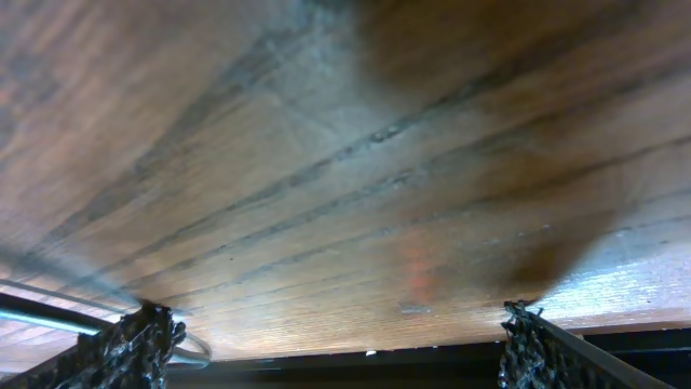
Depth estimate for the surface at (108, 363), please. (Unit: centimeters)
6.8cm
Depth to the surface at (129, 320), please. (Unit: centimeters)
7.7cm
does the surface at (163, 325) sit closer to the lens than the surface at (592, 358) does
no
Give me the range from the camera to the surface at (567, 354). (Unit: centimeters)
7.1cm
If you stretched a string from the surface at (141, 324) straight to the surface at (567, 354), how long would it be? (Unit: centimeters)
9.3cm
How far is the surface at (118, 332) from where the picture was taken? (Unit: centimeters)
7.2cm
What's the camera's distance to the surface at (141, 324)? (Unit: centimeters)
8.0cm
